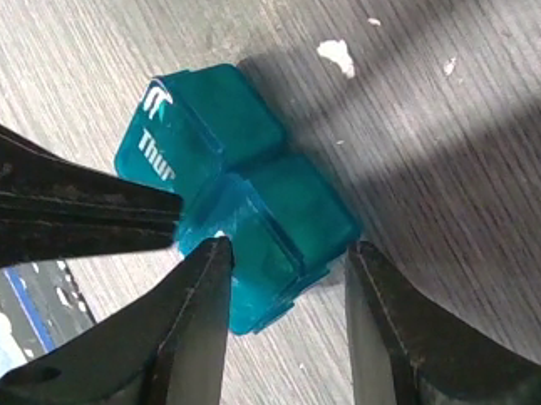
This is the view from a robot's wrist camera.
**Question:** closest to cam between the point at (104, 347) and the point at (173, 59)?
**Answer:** The point at (104, 347).

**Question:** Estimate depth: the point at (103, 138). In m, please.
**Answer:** 0.225 m.

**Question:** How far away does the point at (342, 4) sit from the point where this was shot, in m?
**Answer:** 0.132 m.

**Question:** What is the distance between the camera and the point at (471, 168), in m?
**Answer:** 0.124 m.

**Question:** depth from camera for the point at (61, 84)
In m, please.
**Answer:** 0.233 m.

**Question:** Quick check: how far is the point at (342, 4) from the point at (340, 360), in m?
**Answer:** 0.093 m.

